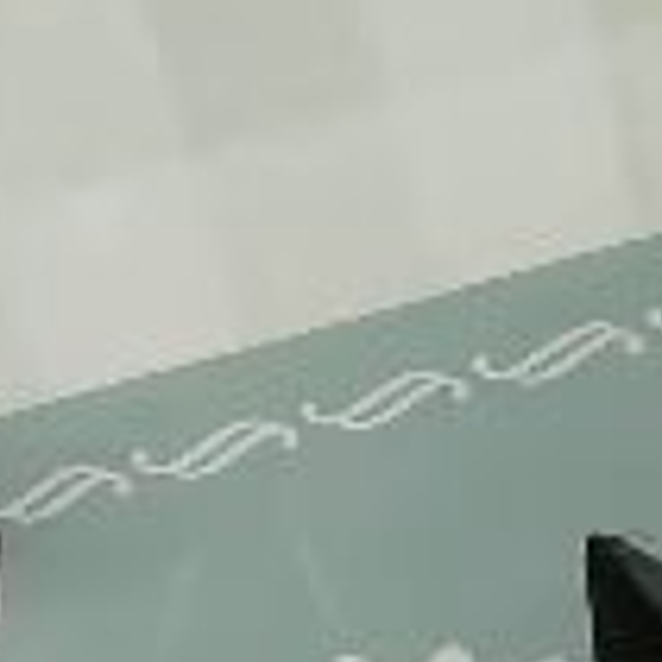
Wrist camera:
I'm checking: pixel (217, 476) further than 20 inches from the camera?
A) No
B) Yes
A)
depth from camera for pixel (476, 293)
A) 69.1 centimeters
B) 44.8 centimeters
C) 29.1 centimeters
C)
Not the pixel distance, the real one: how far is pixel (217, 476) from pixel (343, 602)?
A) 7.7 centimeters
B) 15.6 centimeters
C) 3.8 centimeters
C)
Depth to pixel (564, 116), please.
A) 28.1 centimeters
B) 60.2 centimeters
A)
